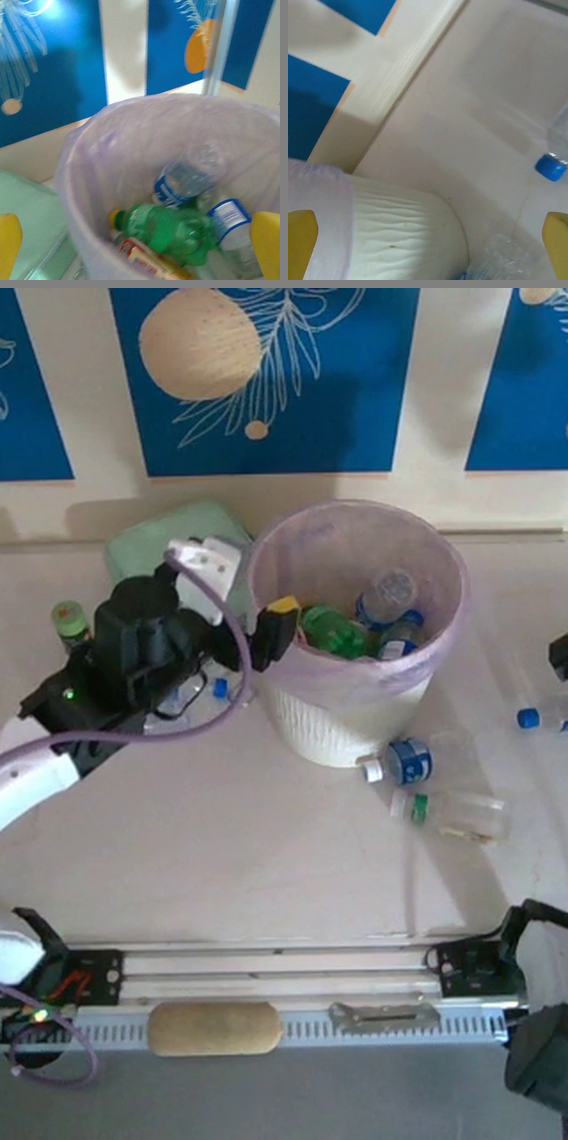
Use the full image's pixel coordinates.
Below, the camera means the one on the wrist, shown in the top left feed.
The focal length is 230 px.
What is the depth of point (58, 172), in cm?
23.0
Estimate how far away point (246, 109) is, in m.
0.299
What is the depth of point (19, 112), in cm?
49.4
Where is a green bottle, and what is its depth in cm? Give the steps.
Location: (171, 231)
Endpoints: (132, 207), (211, 250)
Span in pixels = √((211 - 132)² + (250 - 207)²) = 90 px
Actual span ≈ 11.1 cm
Distance from the camera = focal length × actual span / span in pixels = 230 × 11.1 / 90 = 28.4 cm
